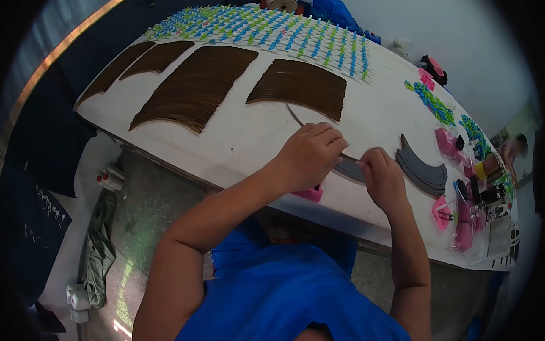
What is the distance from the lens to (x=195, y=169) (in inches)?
19.18

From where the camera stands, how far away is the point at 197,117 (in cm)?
49.0

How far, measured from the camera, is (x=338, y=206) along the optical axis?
44.0cm

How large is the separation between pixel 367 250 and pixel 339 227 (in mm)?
577

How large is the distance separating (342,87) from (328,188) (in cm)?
39.6

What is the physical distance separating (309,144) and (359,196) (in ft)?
0.859

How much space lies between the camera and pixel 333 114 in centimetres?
53.2

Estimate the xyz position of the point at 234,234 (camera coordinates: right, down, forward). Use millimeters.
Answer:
(-123, 205, 556)

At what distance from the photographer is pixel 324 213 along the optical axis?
1.467ft

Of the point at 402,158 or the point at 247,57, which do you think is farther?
the point at 247,57

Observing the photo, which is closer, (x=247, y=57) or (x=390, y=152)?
(x=390, y=152)

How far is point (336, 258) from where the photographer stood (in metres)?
0.781

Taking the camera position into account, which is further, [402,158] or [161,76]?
[161,76]

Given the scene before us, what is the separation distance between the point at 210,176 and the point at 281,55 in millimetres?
560

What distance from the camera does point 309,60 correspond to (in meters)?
0.649

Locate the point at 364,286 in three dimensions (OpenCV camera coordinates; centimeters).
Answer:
(63.3, 79.4, 94.5)

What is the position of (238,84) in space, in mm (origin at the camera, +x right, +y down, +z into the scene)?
(-114, -290, 559)

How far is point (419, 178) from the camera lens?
451 mm

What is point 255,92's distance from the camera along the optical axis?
0.544 meters

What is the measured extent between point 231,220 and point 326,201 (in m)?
0.254

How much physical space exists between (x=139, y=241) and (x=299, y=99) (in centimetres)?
130.7
